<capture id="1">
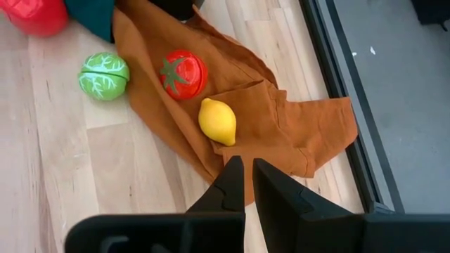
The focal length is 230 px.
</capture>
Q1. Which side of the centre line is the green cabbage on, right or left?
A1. left

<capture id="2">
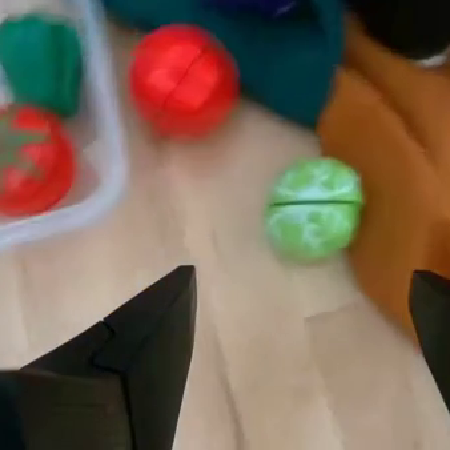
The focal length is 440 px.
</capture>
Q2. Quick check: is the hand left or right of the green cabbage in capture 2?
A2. left

